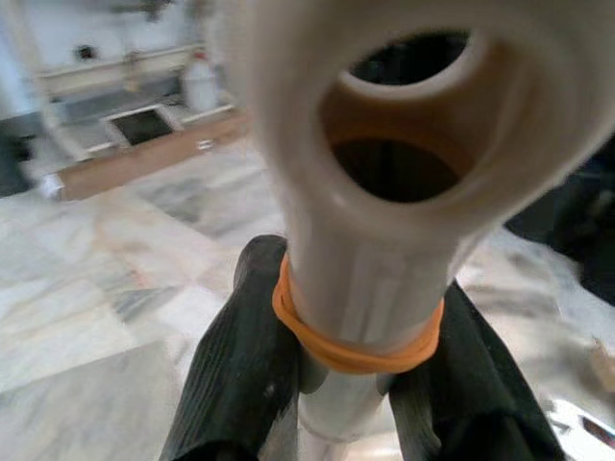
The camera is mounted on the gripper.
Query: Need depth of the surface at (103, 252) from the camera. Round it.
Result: about 111 cm
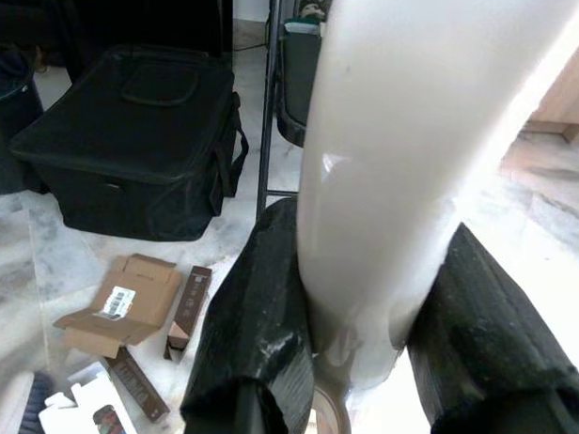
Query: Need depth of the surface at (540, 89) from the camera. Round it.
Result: about 6 cm
